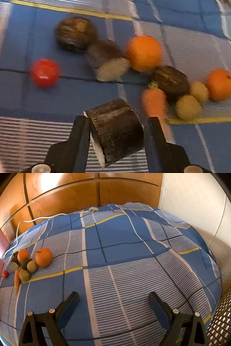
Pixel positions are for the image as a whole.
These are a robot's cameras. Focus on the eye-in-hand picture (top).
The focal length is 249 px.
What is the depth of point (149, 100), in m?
0.23
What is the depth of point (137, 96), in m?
0.25
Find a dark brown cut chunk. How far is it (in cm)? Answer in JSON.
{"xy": [118, 134], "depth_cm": 12.1}
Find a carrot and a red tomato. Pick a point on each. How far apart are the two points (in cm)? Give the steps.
Carrot: pixel (155, 102), depth: about 23.2 cm
Red tomato: pixel (45, 72), depth: about 21.3 cm
Offset across the image: about 10.4 cm
Depth offset = 23.2 - 21.3 = 1.9 cm
Distance = sqrt(offset across the image^2 + depth offset^2) = sqrt(10.4^2 + 1.9^2) = 10.6 cm
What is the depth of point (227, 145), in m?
0.24
